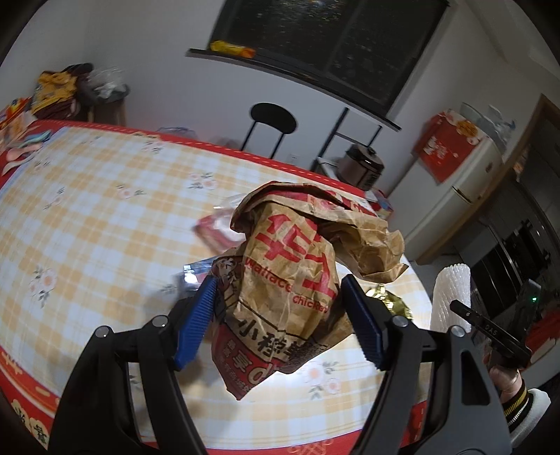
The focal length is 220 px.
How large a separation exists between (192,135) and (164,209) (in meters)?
1.012

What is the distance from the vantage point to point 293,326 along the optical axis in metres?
0.089

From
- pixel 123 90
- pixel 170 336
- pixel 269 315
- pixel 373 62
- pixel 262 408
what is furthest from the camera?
pixel 373 62

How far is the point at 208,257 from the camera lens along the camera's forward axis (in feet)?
1.061

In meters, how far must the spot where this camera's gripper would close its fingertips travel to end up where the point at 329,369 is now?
0.237

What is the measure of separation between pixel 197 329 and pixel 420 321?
1.518 feet

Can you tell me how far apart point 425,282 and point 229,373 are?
2282 millimetres

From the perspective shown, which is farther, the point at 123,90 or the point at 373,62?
the point at 373,62

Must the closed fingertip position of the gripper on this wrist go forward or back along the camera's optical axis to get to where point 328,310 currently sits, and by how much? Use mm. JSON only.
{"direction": "back", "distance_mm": 34}

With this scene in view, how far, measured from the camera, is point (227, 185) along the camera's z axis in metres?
0.453

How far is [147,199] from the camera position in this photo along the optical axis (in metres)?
0.345

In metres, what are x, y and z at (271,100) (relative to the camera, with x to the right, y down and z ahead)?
(-0.056, -0.752, 1.154)

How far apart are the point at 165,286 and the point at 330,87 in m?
1.458

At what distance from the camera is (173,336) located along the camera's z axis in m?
0.065

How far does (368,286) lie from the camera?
402 mm

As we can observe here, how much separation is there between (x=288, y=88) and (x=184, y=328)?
1354 millimetres

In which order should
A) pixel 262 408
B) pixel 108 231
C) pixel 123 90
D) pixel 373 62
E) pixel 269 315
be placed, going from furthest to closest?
pixel 373 62 → pixel 123 90 → pixel 108 231 → pixel 262 408 → pixel 269 315

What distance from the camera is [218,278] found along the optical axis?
11.1 cm

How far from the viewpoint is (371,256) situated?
4.64 inches

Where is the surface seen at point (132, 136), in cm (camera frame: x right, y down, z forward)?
(-40.1, -24.0, 44.9)

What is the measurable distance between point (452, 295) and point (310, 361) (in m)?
0.242

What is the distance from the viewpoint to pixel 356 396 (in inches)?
9.40

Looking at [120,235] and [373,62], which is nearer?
[120,235]

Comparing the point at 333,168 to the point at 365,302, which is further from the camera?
the point at 333,168

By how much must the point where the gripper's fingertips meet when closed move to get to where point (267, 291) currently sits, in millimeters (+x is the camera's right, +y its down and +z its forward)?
(-5, -6, -40)

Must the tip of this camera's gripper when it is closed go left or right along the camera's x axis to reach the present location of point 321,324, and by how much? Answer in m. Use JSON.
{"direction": "right", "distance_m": 0.020}

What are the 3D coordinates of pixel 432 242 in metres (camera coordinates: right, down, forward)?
(1.453, 0.165, 1.679)
